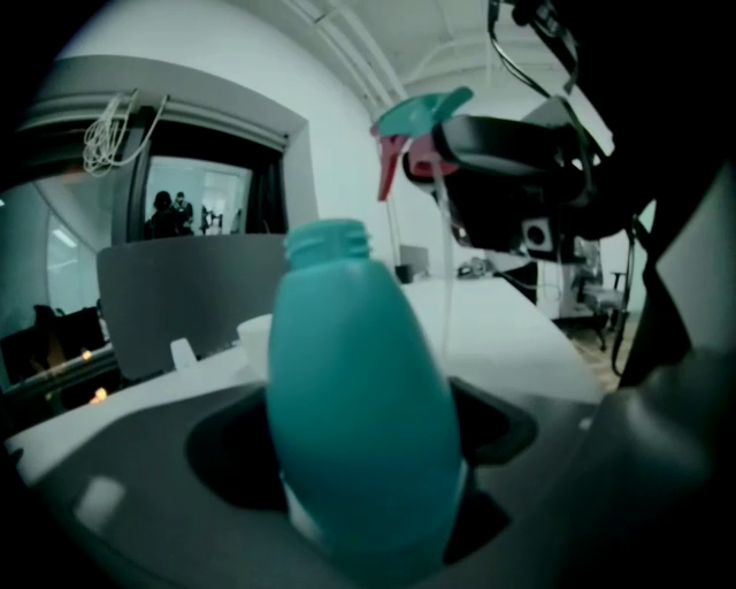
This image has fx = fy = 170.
What's the distance to the spot at pixel 516,334 from the camera position? No need to be exact. Reply in plain English.
It's 22 centimeters away.
What's the distance to the spot at pixel 485,383 from the camera position? No need to be exact. Reply in plain English.
It's 14 centimeters away.
What's the distance to the spot at pixel 396,214 from the camera position? No need to be exact. Reply in plain English.
It's 167 centimeters away.
What's the distance to the spot at pixel 277,262 from the camera position? No need to be exact. Reply in plain English.
It's 41 centimeters away.
What's the distance to the spot at pixel 261,192 from the camera position? No need to be exact. Reply in plain English.
It's 85 centimeters away.
What's the distance to the spot at pixel 488,382 from the camera position? No need to be exact. Reply in plain English.
It's 14 centimeters away.
How far is the spot at pixel 454,354 from where the picture was taken? No need to be exact. Reply in plain English.
21 centimeters.
Roughly how far is the spot at pixel 454,354 from the spot at pixel 485,383 in the actual scene? No need to be exact. Reply in plain English.
Estimated: 6 centimeters.
